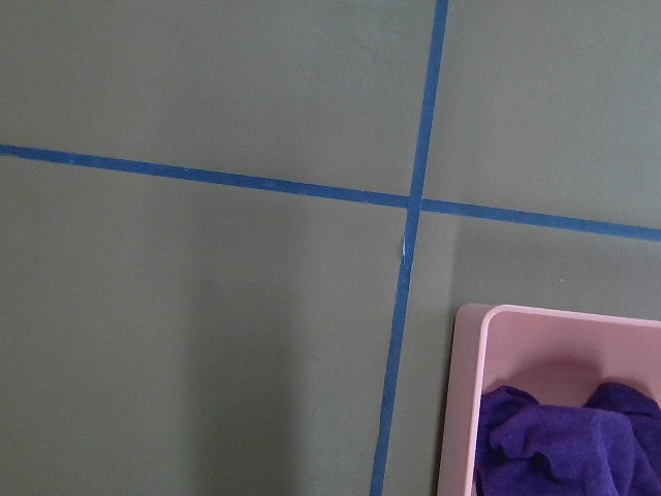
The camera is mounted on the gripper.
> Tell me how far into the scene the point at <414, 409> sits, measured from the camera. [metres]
Approximately 0.389 metres.
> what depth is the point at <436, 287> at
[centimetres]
Its depth is about 39.0 centimetres.
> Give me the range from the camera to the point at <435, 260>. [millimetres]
About 390 millimetres from the camera.
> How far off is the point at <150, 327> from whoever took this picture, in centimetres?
Close to 39.1 centimetres.
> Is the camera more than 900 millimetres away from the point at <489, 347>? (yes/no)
No
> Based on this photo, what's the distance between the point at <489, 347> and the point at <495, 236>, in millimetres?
Around 90 millimetres.
